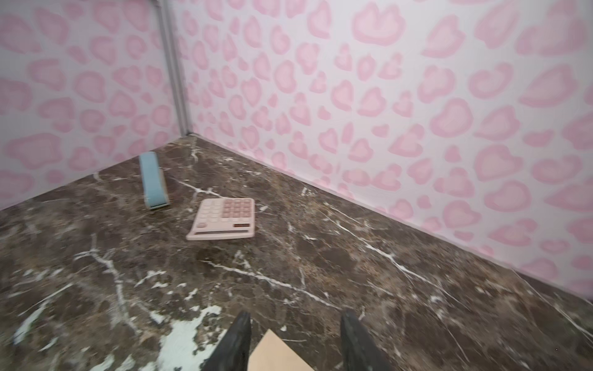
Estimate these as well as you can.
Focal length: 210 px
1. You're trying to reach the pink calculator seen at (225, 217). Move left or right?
Left, I think.
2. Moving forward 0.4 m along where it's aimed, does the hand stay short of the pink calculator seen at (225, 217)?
Nope
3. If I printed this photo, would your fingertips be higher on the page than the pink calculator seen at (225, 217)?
Nope.
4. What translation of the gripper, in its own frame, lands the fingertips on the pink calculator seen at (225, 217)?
Move 0.142 m to the left, 0.165 m down and 0.305 m forward.
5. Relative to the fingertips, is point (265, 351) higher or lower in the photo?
Point (265, 351) is lower in the photo.
